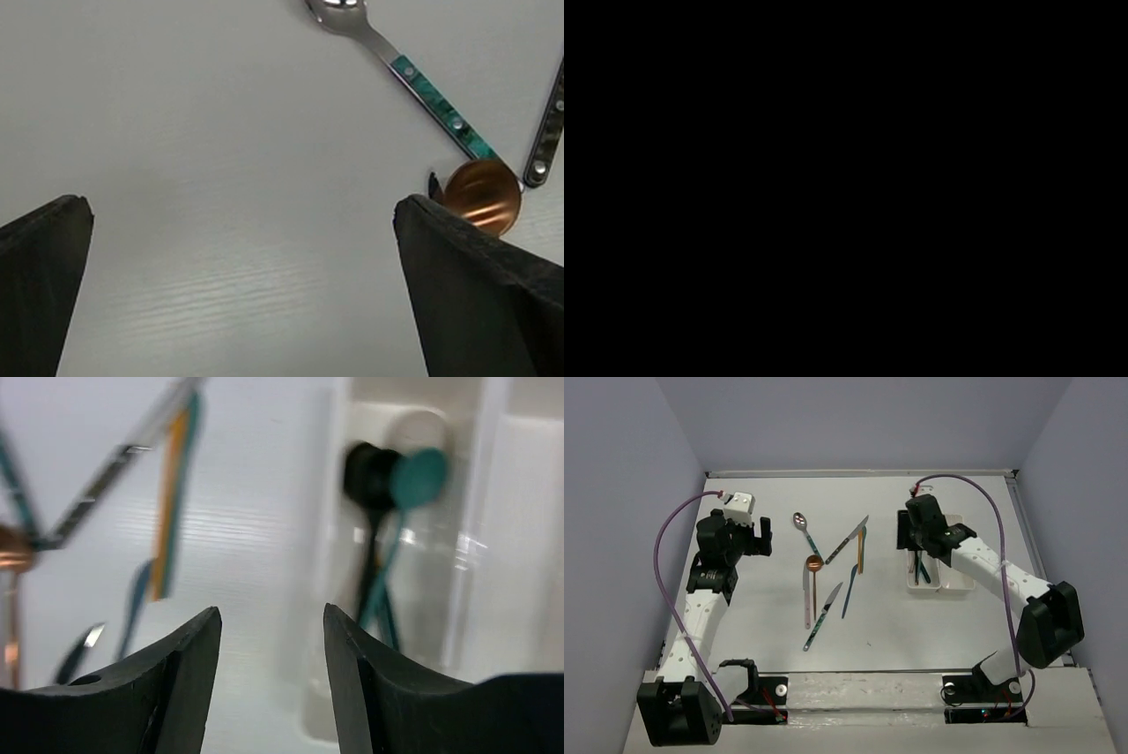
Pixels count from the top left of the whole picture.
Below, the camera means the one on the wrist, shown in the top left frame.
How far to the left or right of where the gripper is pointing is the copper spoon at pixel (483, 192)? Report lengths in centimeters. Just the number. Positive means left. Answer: -13.5
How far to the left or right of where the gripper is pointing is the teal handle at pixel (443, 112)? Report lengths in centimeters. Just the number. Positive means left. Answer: -12.3
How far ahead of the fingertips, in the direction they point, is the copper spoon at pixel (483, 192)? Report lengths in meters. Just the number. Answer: 0.100
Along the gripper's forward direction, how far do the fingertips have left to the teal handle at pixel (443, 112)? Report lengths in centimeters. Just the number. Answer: 16.0
